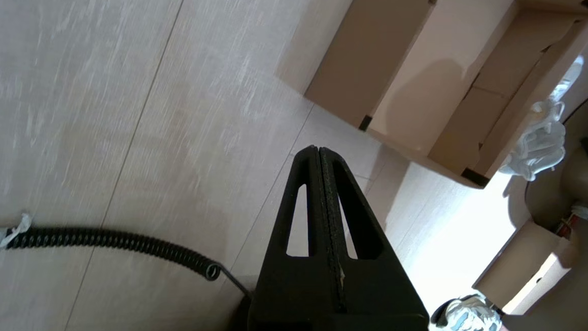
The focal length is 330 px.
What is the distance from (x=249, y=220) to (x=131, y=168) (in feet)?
0.609

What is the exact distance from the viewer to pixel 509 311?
98.2 cm

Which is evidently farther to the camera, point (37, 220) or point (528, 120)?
point (528, 120)

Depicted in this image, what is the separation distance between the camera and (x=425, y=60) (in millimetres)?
514

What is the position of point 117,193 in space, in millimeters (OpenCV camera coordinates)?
(-203, 33, 376)

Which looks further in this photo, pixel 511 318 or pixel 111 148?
pixel 511 318

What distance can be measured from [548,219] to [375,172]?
886mm

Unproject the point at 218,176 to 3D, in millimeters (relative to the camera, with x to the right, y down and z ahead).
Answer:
(-99, 15, 433)

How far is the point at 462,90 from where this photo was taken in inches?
23.19

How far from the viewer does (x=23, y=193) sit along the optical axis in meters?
0.328

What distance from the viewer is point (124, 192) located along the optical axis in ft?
1.247

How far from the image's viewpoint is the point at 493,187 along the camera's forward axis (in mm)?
826

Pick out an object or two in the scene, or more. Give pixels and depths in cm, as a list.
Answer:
- shoebox (421, 87): 53.6 cm

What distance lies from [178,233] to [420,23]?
378 millimetres

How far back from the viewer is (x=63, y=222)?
36.0 centimetres

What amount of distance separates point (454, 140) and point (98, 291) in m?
0.606

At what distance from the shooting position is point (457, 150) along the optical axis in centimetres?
58.8

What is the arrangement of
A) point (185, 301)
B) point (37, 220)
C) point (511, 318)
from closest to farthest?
point (37, 220)
point (185, 301)
point (511, 318)
